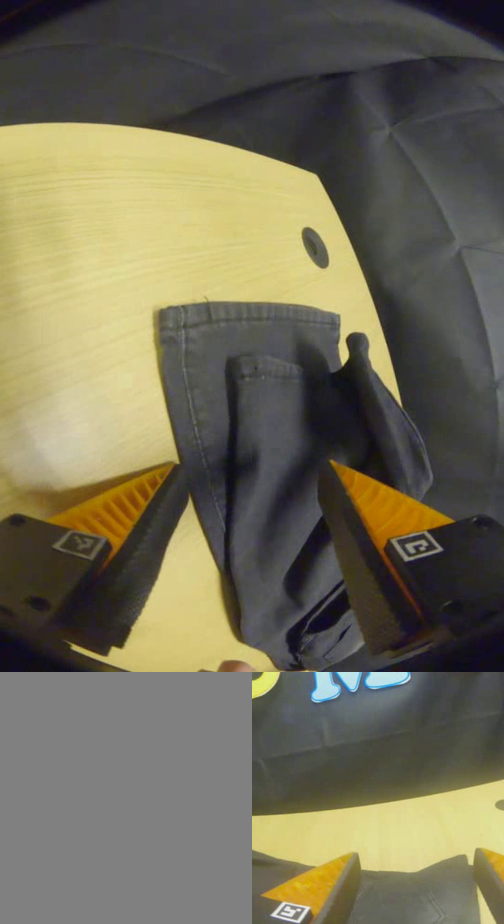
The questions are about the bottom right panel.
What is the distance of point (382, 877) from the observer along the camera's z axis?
0.390 m

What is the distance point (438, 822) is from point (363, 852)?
0.636ft

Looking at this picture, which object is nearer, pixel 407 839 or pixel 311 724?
pixel 407 839

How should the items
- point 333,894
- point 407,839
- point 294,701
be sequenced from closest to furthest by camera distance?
point 333,894 < point 407,839 < point 294,701

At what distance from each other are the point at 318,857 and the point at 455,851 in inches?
11.89

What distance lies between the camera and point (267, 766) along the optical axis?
0.801 metres

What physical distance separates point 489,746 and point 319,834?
0.647 metres

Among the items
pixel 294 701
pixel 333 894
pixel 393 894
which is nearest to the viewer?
pixel 333 894

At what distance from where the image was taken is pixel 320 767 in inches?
30.59

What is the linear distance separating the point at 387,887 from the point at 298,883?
27.4 centimetres

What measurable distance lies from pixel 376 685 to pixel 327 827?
0.506 metres

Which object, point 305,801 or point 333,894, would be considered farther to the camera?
point 305,801

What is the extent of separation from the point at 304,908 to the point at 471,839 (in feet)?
1.375

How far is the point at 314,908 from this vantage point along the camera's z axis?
0.092 m

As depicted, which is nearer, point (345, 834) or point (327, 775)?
point (345, 834)

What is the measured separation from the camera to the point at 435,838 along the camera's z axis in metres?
0.477

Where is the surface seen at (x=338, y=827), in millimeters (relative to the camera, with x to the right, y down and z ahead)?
(-109, 93, 608)

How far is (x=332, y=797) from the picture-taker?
2.719 ft

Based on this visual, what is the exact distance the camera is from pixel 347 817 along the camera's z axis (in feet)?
2.128

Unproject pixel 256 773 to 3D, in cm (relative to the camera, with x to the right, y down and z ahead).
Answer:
(-49.8, -8.9, 82.0)

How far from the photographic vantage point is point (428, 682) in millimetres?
604

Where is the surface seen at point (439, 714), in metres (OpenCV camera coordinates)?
(0.198, -0.309, 0.665)

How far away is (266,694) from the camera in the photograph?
26.67 inches
